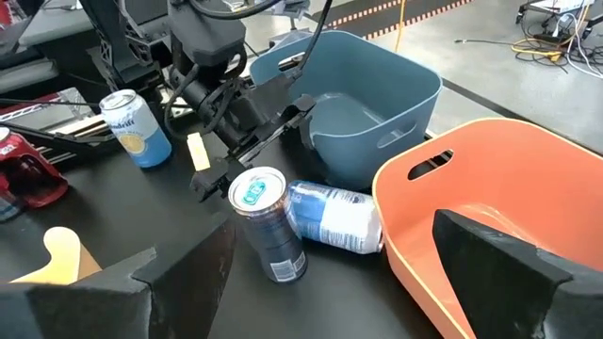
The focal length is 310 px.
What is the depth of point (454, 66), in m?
2.277
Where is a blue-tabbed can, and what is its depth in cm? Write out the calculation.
Position in the image: (334, 216)
Edge pixels: (329, 244), (341, 189)
Size in pixels = √((341 − 329)² + (244 − 189)²) = 56 px
Actual size ≈ 6.2 cm
Distance = focal length × actual size / size in pixels = 310 × 6.2 / 56 = 34.3 cm
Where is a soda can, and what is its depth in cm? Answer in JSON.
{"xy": [258, 198], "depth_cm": 26.4}
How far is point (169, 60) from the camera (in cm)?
34.0
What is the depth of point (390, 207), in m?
0.318
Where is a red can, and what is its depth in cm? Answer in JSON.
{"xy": [39, 185], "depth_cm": 47.8}
